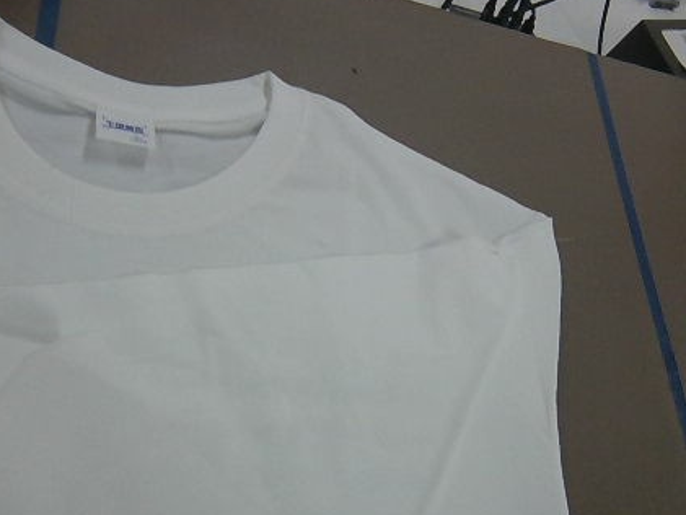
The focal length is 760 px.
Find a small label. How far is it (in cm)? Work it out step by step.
Location: (118, 127)
Edge pixels: (96, 123), (153, 134)
Size in the image = sqrt((153 - 96)^2 + (134 - 123)^2) = 58 px
Actual size ≈ 3.0 cm
Depth = focal length * actual size / size in the image = 760 * 3.0 / 58 = 39.3 cm
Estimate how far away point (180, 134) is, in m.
0.415
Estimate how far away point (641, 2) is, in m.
0.868
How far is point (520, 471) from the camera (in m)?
0.415
